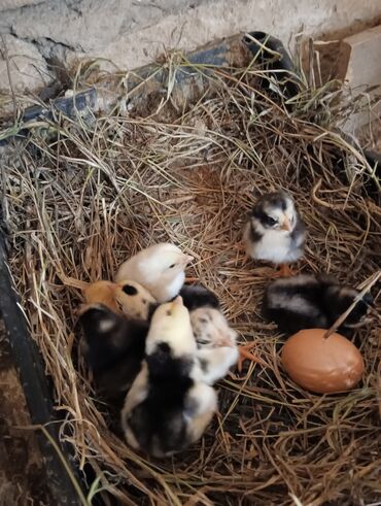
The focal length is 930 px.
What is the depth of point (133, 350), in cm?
59.7
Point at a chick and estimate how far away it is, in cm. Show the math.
Position in the image: (169, 388)
Edge pixels: (161, 456), (177, 297)
Apparent span = √((177 - 161)² + (456 - 297)²) = 160 px
Actual span ≈ 9.9 cm
Depth = focal length · actual span / apparent span = 930 · 9.9 / 160 = 57.5 cm
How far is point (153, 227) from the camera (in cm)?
70.0
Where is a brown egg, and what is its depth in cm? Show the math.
Position in the image: (322, 361)
Edge pixels: (282, 349), (361, 373)
Apparent span = √((361 - 282)² + (373 - 349)²) = 83 px
Actual span ≈ 5.5 cm
Depth = focal length · actual span / apparent span = 930 · 5.5 / 83 = 61.6 cm
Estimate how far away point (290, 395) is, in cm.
62.4
